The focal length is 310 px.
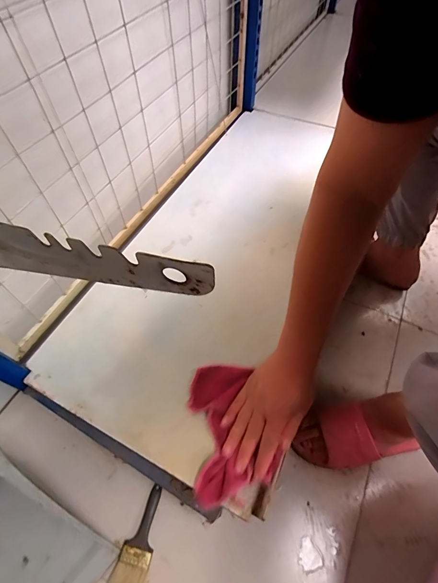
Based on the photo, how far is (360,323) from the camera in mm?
625

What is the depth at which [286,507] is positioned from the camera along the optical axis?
0.464m

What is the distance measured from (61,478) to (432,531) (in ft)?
1.822

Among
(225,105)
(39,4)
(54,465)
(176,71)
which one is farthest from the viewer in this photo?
(225,105)

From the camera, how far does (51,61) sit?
42.7cm

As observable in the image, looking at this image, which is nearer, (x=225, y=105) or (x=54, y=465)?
(x=54, y=465)

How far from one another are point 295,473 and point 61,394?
38.2cm

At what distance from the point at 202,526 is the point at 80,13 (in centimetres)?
75.2

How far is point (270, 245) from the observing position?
0.609 metres

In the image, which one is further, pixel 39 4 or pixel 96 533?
pixel 96 533

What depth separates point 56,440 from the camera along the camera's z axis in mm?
516

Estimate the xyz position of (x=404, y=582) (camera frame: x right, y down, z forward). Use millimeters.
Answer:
(252, 395, 416)

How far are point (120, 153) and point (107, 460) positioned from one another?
53.5 cm

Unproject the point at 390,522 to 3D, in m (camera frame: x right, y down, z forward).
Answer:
(0.255, 0.343, 0.456)

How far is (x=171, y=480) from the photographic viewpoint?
408mm

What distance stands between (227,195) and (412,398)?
540 mm

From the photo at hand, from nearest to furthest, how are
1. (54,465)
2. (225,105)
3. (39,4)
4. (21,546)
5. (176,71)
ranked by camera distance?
1. (39,4)
2. (21,546)
3. (54,465)
4. (176,71)
5. (225,105)

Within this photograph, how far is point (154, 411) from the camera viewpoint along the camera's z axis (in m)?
0.442

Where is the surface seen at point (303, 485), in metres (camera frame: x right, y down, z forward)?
(0.132, 0.304, 0.479)

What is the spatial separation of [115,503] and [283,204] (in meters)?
0.624

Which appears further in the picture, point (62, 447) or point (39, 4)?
point (62, 447)

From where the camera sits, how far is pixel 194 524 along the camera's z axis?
1.496ft

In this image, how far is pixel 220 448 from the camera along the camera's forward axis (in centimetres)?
40.2
